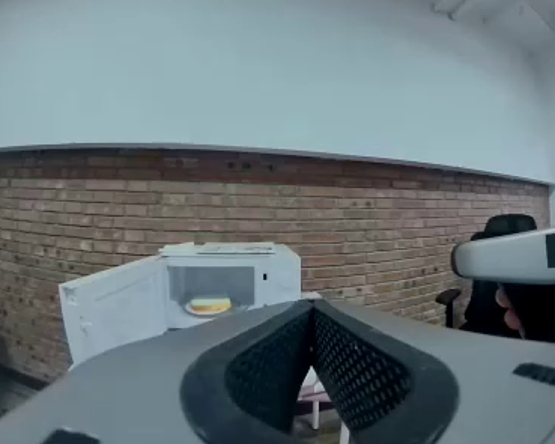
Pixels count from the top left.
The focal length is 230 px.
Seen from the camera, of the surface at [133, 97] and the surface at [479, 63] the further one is the surface at [479, 63].
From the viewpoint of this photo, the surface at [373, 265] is 117.1 centimeters away.
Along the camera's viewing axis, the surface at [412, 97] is 103.2 centimeters out.
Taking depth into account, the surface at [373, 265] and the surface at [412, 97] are 99.9 centimeters apart.
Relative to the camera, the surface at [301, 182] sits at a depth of 110.5 centimeters.
